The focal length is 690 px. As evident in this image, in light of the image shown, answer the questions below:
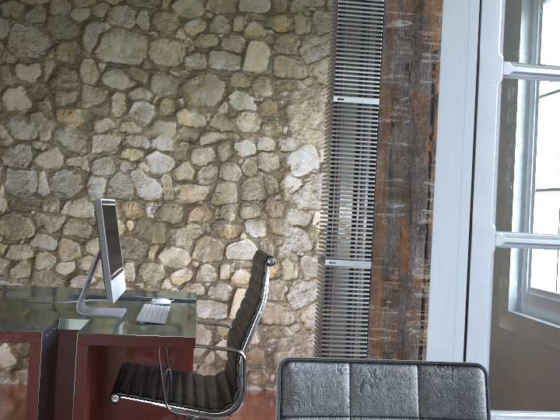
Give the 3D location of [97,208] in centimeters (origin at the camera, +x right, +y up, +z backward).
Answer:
(-72, 0, -270)

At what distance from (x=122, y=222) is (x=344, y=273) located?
3064mm

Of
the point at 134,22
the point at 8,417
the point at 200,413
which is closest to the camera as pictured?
the point at 200,413

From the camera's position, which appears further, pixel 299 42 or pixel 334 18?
pixel 299 42

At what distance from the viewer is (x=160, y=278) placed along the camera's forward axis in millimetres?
4562

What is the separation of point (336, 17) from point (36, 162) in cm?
328

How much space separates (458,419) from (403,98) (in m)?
0.76

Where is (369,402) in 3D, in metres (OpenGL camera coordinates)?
(0.18, -0.38, -1.37)

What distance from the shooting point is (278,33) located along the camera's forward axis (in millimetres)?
4653

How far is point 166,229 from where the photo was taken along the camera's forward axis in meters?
4.57

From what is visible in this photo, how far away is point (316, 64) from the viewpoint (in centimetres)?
468

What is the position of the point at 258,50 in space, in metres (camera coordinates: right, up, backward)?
(-0.14, 1.07, -4.63)

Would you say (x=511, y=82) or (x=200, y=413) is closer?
(x=511, y=82)

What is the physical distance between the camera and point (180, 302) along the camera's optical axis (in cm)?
336

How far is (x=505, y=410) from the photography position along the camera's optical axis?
1757 millimetres

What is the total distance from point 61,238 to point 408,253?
3.29 metres

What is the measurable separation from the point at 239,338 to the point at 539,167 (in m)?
1.46

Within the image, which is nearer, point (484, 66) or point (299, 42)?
point (484, 66)

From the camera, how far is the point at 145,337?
8.14 feet

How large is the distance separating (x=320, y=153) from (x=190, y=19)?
1.25m

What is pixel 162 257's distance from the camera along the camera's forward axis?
4.55 metres

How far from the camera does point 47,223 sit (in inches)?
176

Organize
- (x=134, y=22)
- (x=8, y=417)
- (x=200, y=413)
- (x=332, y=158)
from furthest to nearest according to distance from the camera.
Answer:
(x=134, y=22)
(x=8, y=417)
(x=200, y=413)
(x=332, y=158)
